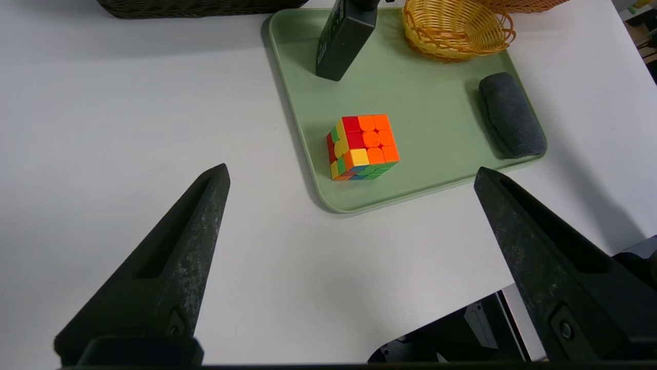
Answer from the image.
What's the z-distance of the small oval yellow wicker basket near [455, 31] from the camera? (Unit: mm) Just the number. 494
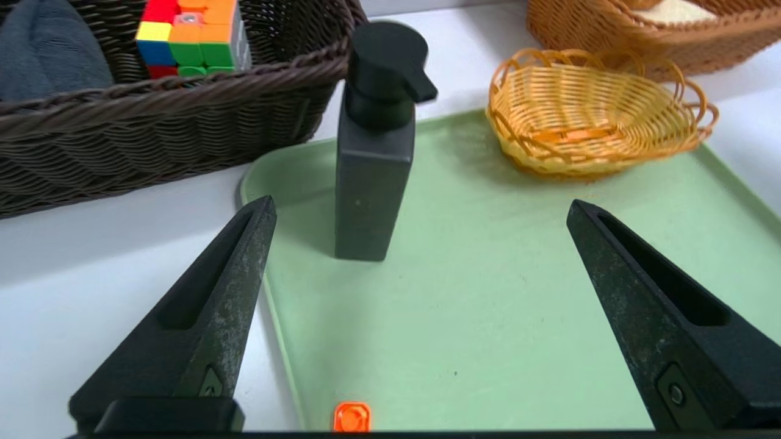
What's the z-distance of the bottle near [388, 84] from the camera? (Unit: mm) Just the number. 152
